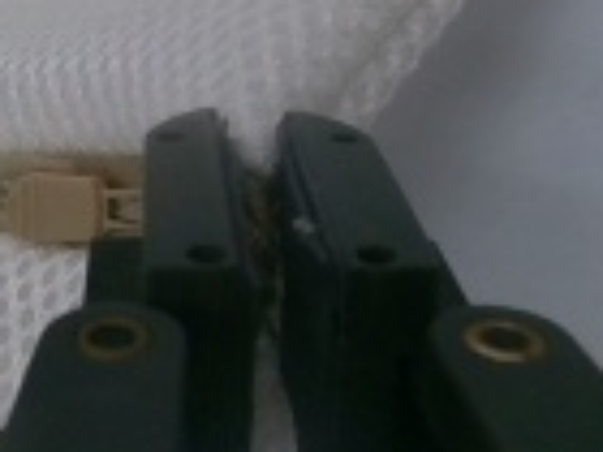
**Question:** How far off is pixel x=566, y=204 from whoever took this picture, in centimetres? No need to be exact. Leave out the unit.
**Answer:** 18

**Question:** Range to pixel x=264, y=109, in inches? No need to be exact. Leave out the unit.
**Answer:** 5

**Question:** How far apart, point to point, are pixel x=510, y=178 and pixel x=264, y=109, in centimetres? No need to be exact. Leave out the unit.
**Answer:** 7

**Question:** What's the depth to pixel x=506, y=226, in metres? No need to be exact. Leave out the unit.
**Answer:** 0.18

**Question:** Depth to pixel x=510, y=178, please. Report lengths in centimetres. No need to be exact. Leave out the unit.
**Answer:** 18

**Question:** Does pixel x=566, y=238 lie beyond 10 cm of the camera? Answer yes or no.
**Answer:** Yes.

